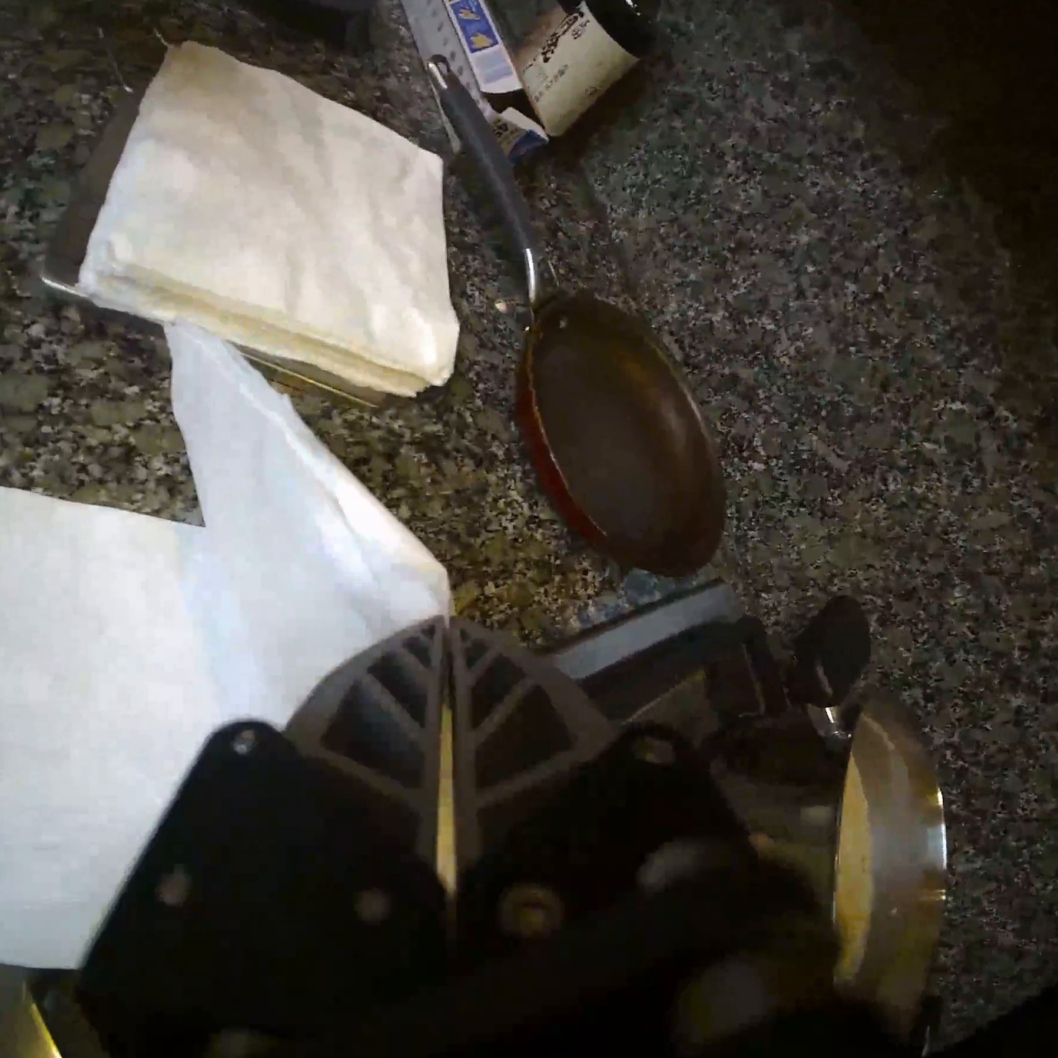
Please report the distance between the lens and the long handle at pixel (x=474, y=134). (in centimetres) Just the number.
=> 36
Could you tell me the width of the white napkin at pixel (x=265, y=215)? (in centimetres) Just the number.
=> 17
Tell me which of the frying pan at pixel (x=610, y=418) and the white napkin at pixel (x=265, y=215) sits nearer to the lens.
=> white napkin
